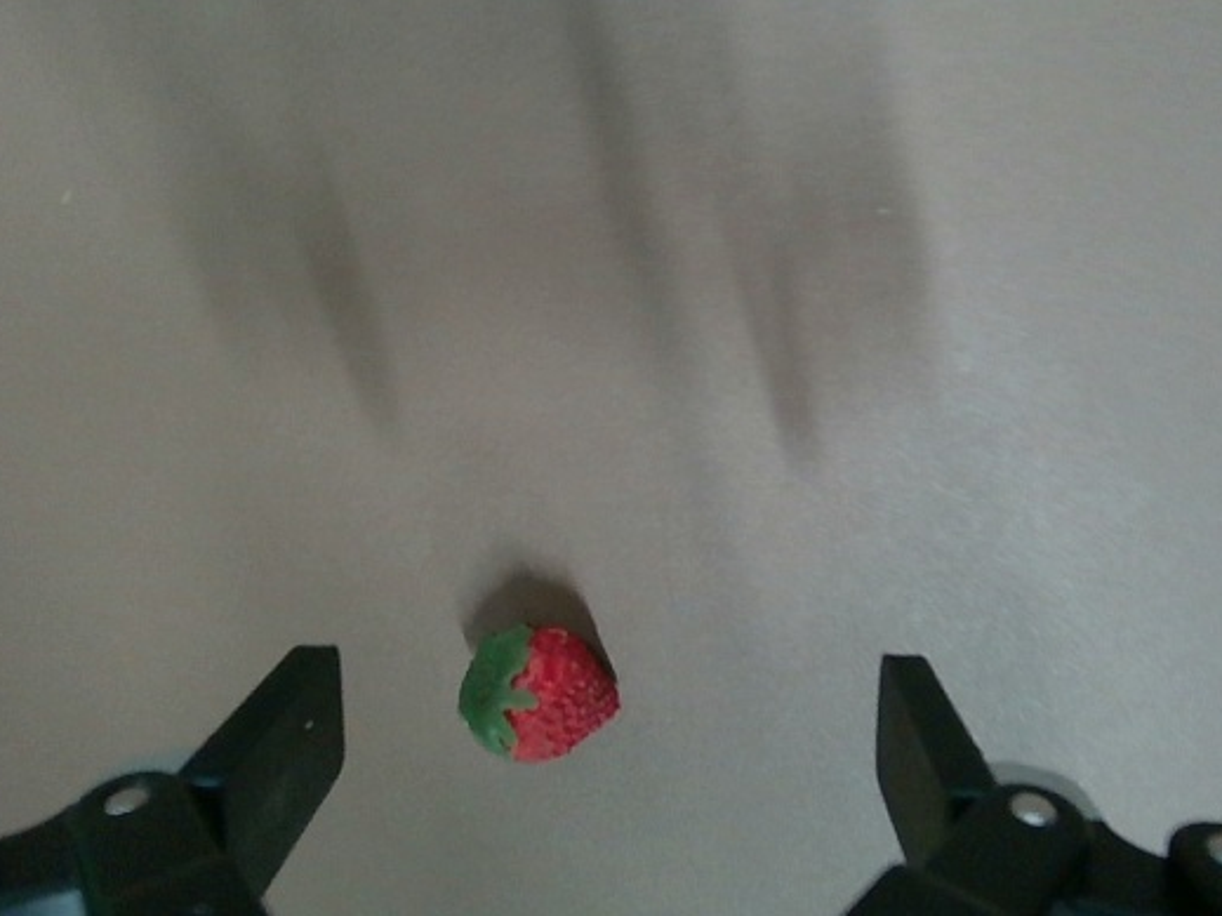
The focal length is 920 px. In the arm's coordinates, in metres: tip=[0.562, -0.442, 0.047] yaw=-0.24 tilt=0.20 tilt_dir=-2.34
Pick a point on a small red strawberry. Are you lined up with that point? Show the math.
Small red strawberry: at (538, 693)
Spot straight below the gripper: (648, 562)
Offset right in the picture ~ -0.022 m
Offset up in the picture ~ -0.020 m
Picture right, in the arm's axes = (cos(yaw), sin(yaw)) = (cos(-0.24), sin(-0.24)) = (0.971, -0.238)
Picture up, in the arm's axes = (-sin(yaw), cos(yaw)) = (0.238, 0.971)
Move = offset right * picture right + offset up * picture up = -0.022 * (0.971, -0.238) + (-0.020) * (0.238, 0.971) = (-0.026, -0.014) m
Target = tip + move = (0.562, -0.442) + (-0.026, -0.014) = (0.536, -0.456) m
Distance to move = sqrt((-0.026)**2 + (-0.014)**2) = 0.030 m
Lined up (within 0.02 m)? 0.030 >= 0.02, so no
